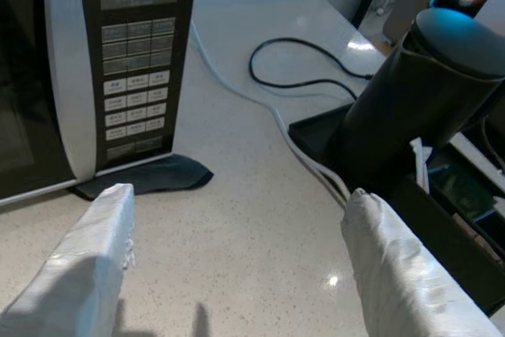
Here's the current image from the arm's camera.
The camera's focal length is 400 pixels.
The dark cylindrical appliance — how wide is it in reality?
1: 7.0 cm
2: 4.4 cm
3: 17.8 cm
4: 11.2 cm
4
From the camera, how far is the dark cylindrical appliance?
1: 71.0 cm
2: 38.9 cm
2
